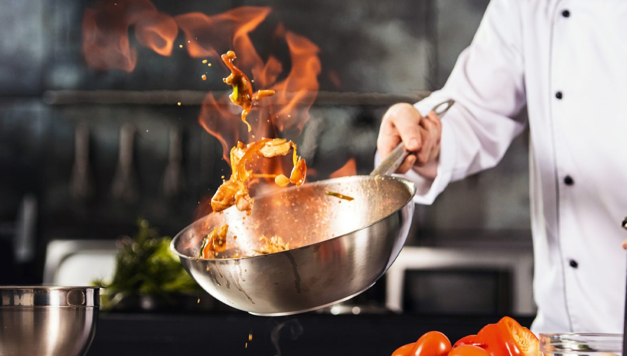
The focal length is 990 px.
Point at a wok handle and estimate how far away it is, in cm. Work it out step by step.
Location: (401, 149)
Edges: (377, 175), (451, 99)
Size in pixels = sqrt((451 - 377)**2 + (175 - 99)**2) = 106 px
Real size ~ 13.4 cm
Distance = focal length * real size / size in pixels = 990 * 13.4 / 106 = 125.2 cm
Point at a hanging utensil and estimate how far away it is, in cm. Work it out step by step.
Location: (125, 168)
Edges: (124, 201), (127, 123)
Size in pixels = sqrt((127 - 124)**2 + (201 - 123)**2) = 78 px
Real size ~ 22.1 cm
Distance = focal length * real size / size in pixels = 990 * 22.1 / 78 = 280.5 cm
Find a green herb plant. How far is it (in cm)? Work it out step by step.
Location: (145, 269)
Edges: (94, 285), (178, 260)
Size in pixels = sqrt((178 - 94)**2 + (285 - 260)**2) = 88 px
Real size ~ 16.5 cm
Distance = focal length * real size / size in pixels = 990 * 16.5 / 88 = 185.6 cm
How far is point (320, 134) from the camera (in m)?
2.775
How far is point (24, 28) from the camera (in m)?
2.847
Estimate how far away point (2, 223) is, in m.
2.801
